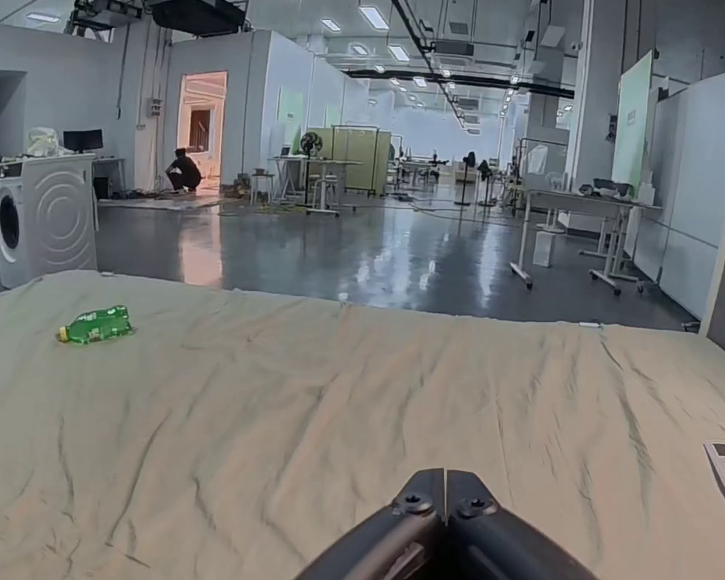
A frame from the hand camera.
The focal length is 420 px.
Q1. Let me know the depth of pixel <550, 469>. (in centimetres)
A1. 46.0 centimetres

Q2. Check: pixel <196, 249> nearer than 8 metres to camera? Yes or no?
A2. yes

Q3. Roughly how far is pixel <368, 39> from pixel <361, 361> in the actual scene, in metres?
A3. 7.800 metres

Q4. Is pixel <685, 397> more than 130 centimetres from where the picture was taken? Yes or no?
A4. no

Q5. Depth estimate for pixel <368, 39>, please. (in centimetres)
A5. 694.9 centimetres

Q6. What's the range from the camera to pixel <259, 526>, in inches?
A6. 15.2 inches

